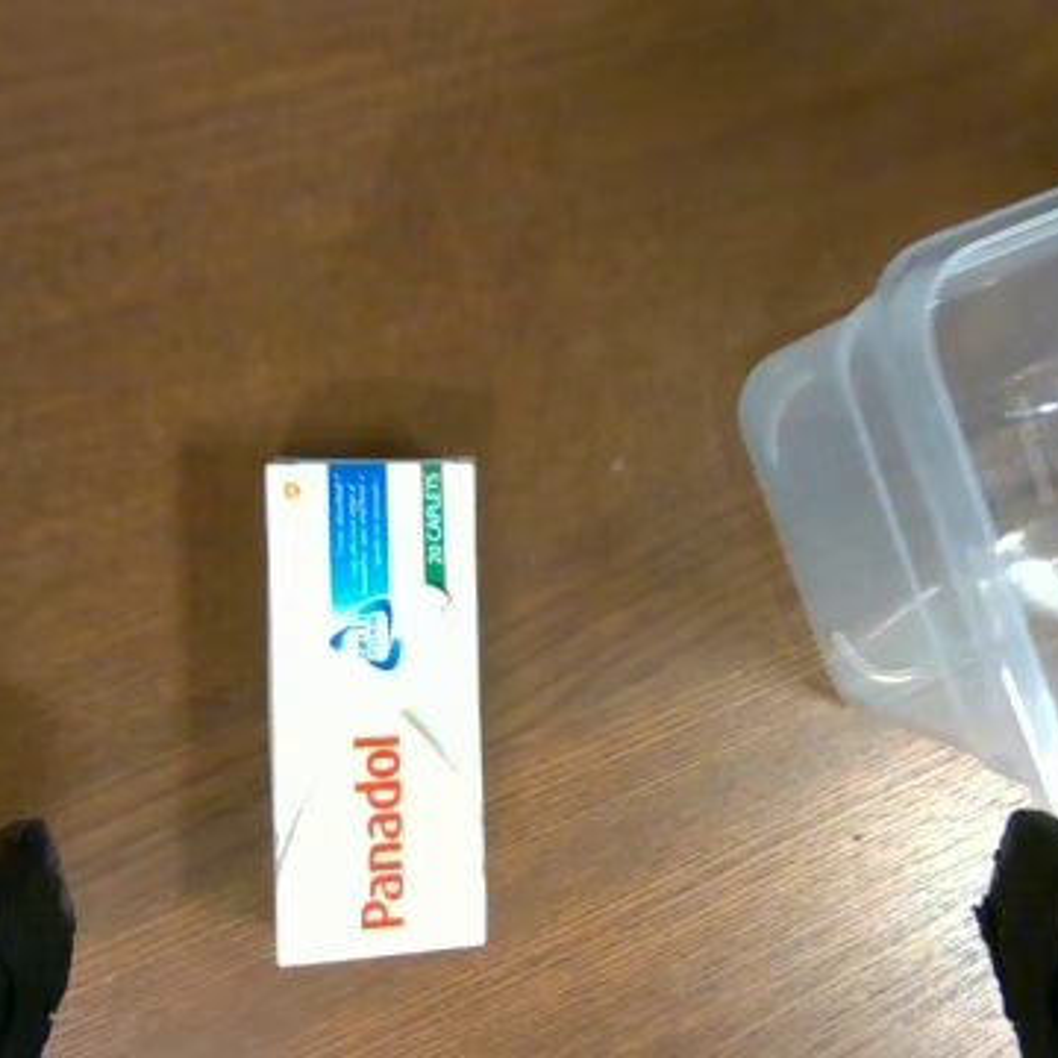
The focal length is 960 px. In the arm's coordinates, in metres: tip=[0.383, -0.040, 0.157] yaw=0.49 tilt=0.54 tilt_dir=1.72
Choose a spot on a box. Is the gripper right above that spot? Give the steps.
Box: pixel (374, 703)
Where the gripper would land: (415, 696)
Offset right in the picture ≈ -0.010 m
Offset up in the picture ≈ -0.002 m
Picture right, in the arm's axes = (cos(yaw), sin(yaw)) = (cos(0.49), sin(0.49)) = (0.882, 0.471)
Picture up, in the arm's axes = (-sin(yaw), cos(yaw)) = (-0.471, 0.882)
Move = offset right * picture right + offset up * picture up = -0.010 * (0.882, 0.471) + (-0.002) * (-0.471, 0.882) = (-0.008, -0.006) m
Target = tip + move = (0.383, -0.040) + (-0.008, -0.006) = (0.375, -0.046) m
Length of the move = sqrt((-0.008)^2 + (-0.006)^2) = 0.010 m
Lined up (within 0.02 m)? 0.010 < 0.02, so yes
